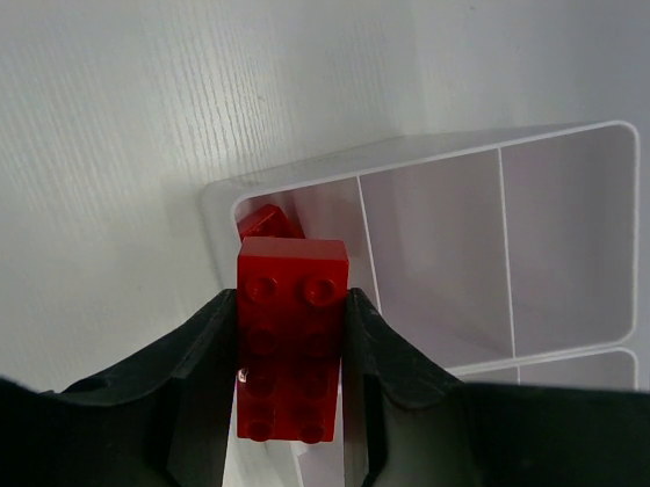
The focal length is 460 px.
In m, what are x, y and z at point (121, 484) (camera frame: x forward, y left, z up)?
(0.059, 0.027, -0.032)

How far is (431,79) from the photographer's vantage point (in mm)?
290

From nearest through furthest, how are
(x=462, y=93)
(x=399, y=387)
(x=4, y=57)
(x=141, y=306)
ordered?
(x=399, y=387) < (x=4, y=57) < (x=141, y=306) < (x=462, y=93)

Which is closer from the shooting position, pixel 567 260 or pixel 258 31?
pixel 567 260

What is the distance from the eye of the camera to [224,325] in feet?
0.385

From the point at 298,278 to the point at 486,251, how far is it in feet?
0.339

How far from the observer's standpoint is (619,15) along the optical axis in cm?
36.2

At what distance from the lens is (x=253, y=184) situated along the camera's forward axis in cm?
20.3

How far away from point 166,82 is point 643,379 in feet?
1.700

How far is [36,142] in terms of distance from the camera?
0.202 metres

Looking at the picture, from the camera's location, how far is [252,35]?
0.778 ft

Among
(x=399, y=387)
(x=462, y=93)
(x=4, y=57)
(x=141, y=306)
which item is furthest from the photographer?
(x=462, y=93)

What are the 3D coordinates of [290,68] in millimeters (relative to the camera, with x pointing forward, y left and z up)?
(249, 19, 96)

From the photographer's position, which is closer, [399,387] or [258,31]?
[399,387]

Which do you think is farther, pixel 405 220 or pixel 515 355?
pixel 405 220

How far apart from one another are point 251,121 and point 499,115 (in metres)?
0.180

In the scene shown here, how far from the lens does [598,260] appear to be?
0.662ft

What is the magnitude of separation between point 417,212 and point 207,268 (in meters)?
0.116

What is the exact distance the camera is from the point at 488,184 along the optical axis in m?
0.183

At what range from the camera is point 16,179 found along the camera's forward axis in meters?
0.201

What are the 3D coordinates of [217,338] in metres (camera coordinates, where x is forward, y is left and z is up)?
(0.109, 0.026, -0.023)

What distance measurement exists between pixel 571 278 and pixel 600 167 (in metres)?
0.054

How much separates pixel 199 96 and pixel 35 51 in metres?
0.075
